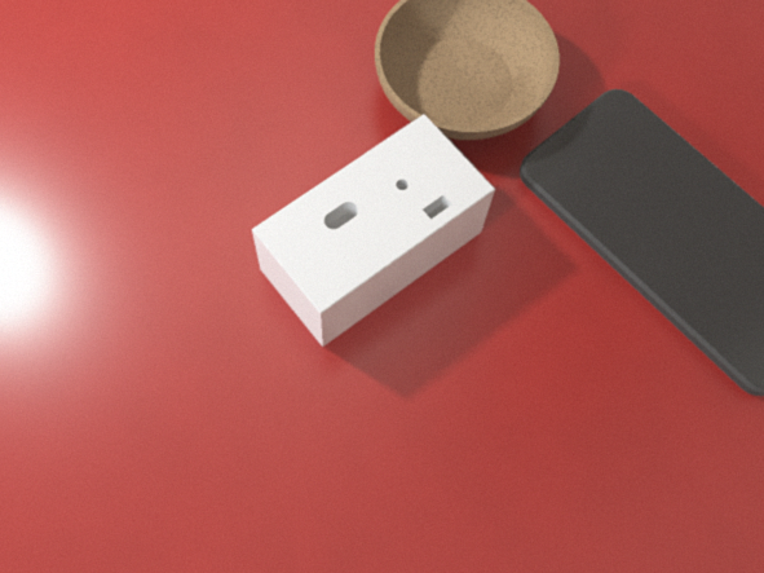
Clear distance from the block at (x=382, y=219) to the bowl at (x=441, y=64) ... 6 millimetres
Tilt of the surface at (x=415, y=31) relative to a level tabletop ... 41°
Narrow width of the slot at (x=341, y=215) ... 9 millimetres
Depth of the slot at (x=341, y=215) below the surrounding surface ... 11 millimetres
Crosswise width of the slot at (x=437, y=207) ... 6 millimetres
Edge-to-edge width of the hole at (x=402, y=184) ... 6 millimetres
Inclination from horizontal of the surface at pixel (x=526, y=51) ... 43°
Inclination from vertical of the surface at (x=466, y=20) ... 51°
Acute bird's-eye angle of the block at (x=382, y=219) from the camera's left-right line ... 39°
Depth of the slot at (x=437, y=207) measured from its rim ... 10 millimetres
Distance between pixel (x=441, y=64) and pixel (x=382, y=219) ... 119 millimetres
